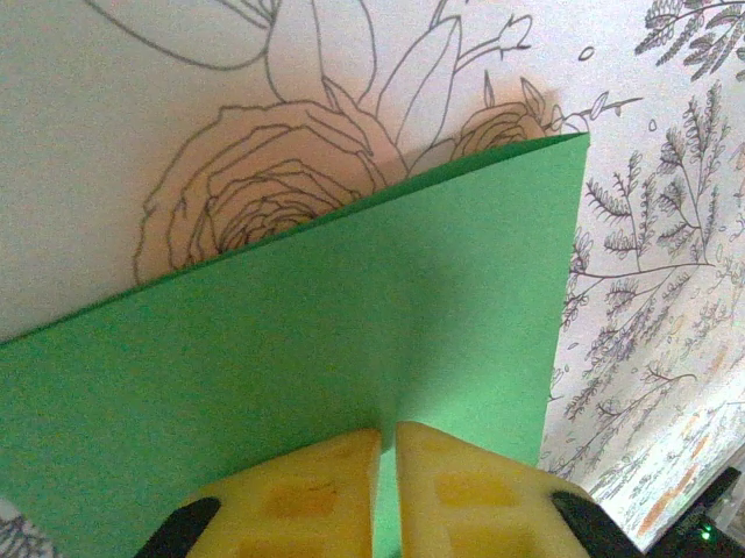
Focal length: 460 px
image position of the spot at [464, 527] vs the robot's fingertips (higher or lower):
lower
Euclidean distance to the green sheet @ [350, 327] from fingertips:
3.4 cm
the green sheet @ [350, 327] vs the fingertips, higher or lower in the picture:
higher
